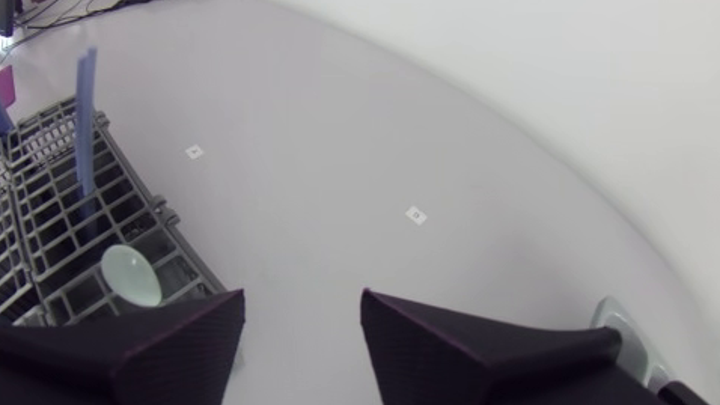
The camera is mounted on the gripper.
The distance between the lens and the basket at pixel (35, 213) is 0.119 m.
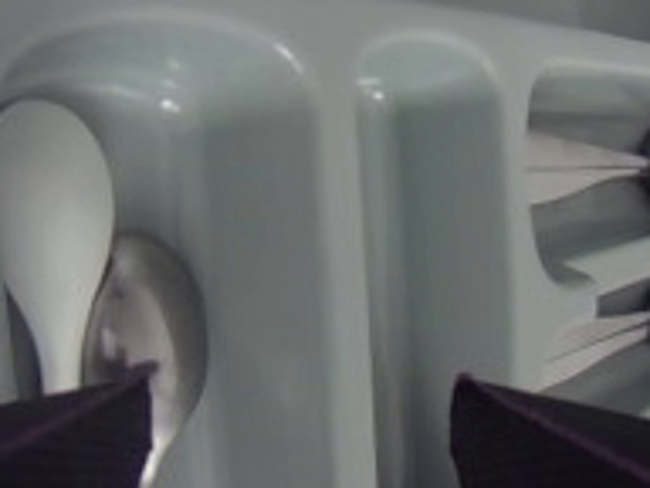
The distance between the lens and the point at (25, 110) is 0.128 m.
